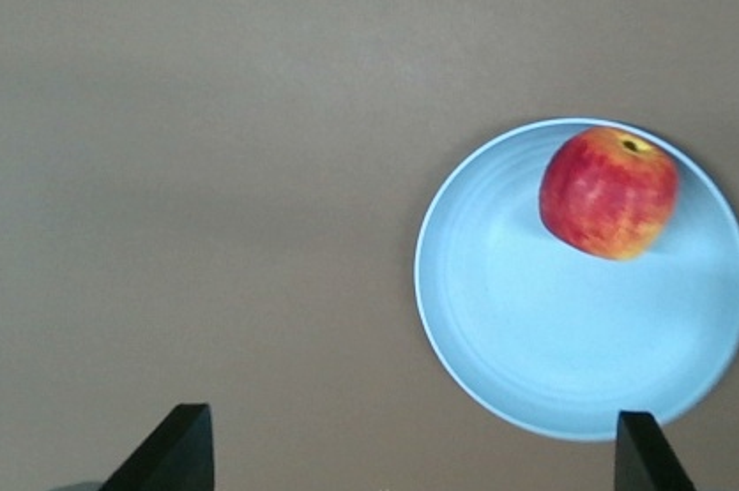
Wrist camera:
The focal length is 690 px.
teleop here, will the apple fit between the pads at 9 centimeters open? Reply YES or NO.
YES
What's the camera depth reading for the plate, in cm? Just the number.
44.1
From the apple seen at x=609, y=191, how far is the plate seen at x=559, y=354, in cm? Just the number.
13.6
